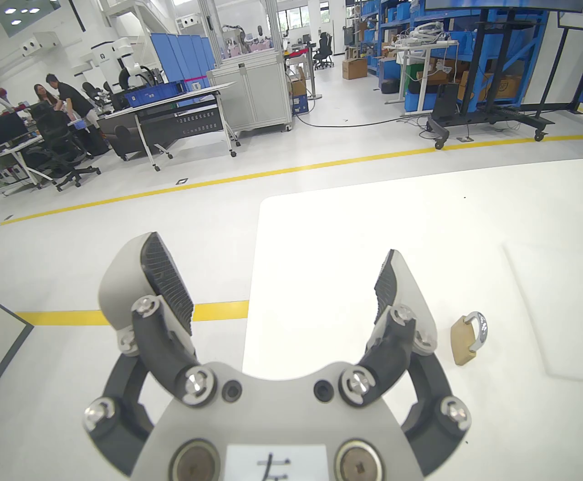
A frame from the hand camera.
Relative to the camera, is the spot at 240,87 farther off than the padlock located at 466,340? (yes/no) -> yes
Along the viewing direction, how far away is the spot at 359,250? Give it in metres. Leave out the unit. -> 0.4
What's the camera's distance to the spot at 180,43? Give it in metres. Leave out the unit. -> 3.9
